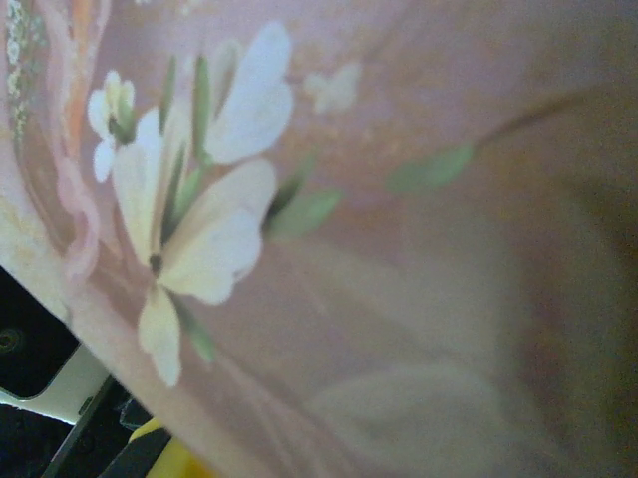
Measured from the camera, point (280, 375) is 6 cm away.
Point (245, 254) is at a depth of 6 cm.
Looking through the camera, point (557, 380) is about 5 cm away.
